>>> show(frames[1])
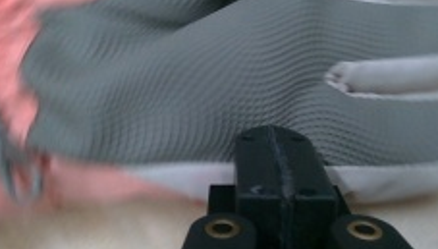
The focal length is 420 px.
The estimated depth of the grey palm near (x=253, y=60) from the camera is 9.4 centimeters.
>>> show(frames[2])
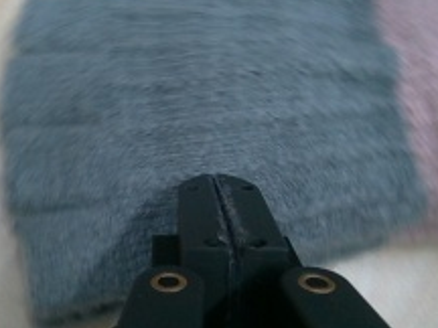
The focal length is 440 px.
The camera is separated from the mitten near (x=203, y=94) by 11.0 centimeters.
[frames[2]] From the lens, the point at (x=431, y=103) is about 12.7 centimeters away.
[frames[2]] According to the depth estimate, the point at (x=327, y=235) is 10.3 centimeters from the camera.
